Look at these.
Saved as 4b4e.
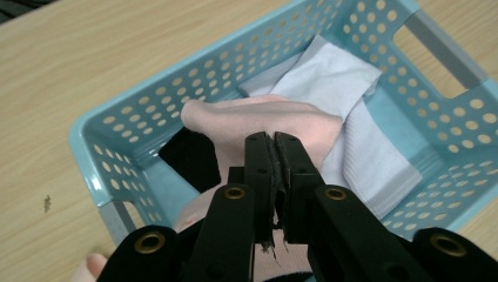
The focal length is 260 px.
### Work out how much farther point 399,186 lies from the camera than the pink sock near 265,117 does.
Approx. 10.5 centimetres.

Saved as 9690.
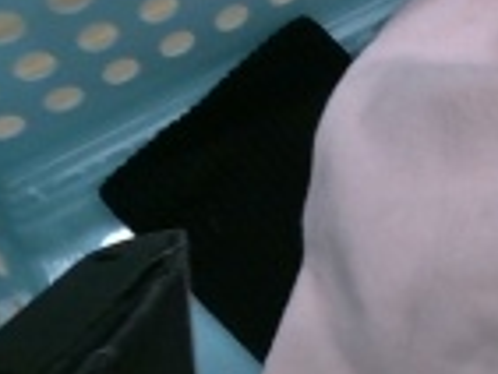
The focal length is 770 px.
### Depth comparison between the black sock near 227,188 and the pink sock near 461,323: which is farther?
The black sock.

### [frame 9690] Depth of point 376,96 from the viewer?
Approx. 18.7 centimetres.

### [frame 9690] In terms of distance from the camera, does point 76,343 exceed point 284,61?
No.

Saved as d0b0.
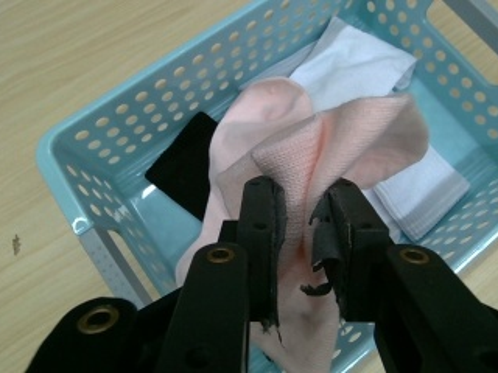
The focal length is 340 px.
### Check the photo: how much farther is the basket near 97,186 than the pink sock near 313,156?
Approx. 12.4 centimetres.

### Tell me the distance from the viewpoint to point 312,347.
Approx. 12.1 centimetres.

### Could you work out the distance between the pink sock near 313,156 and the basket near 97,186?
Approx. 17.7 centimetres.

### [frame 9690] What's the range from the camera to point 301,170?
Approx. 19.9 centimetres.

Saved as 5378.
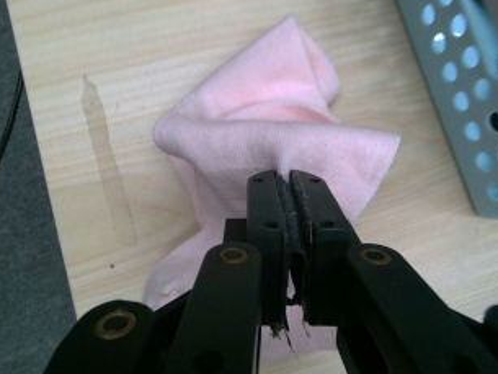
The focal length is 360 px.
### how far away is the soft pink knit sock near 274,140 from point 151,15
Approx. 10.9 centimetres.

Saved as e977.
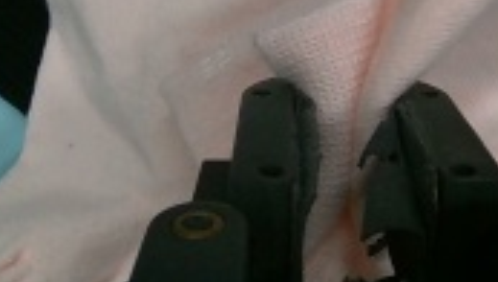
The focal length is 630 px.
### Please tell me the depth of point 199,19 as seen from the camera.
Approx. 14.7 centimetres.

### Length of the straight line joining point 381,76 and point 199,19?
Approx. 5.2 centimetres.

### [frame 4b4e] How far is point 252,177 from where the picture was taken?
Approx. 8.2 centimetres.

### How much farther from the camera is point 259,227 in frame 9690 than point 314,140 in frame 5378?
6.0 centimetres.

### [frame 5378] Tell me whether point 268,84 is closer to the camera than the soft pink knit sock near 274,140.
No.

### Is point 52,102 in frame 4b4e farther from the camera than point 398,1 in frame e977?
Yes.

